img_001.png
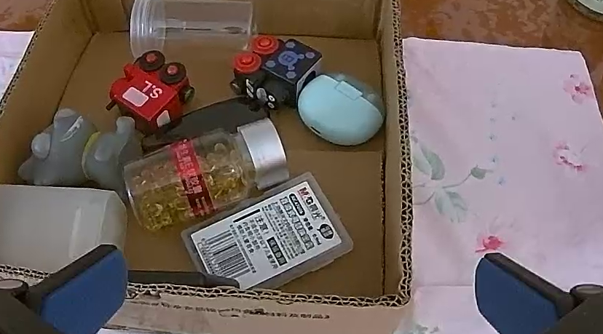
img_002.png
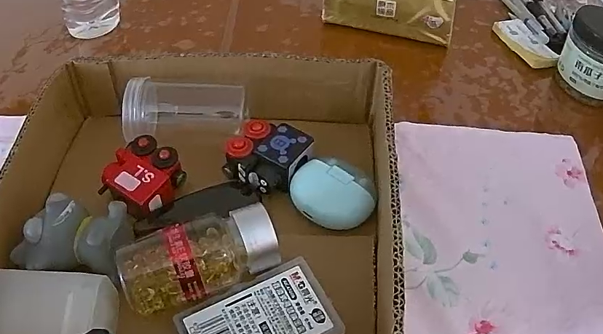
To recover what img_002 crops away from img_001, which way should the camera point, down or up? down
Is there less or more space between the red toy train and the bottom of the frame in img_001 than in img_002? more
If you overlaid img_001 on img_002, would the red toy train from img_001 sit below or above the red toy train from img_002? above
